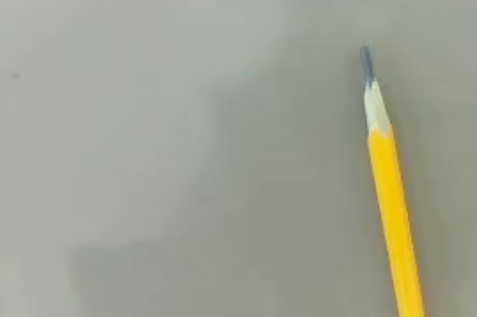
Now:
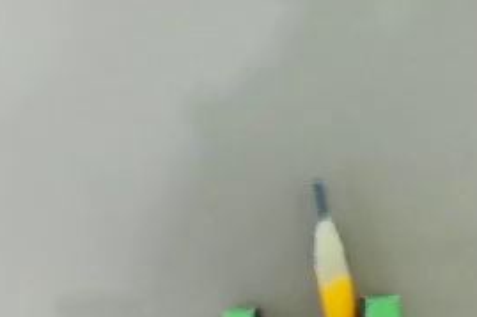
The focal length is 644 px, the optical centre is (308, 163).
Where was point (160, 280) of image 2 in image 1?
[208, 155]
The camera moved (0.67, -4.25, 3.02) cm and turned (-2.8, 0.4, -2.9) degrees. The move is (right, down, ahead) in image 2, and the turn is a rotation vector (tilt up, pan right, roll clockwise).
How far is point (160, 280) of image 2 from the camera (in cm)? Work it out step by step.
In image 1: (208, 155)
Lens distortion: small
Corrected for the turn = (208, 155) rotated by (2.8, -0.4, 2.9) degrees = (205, 118)
Disparity in y = 118 - 280 = -162 px
Pixels from centre = 118 - 163 = -45 px
Depth = (focal length · move down - pixels from centre · move ahead) / disparity = (644 · (-4.25) - (-45) · 3.02) / (-162) = (-2737 - (-135.9)) / (-162) = -2601.1 / (-162) = 16.1 cm
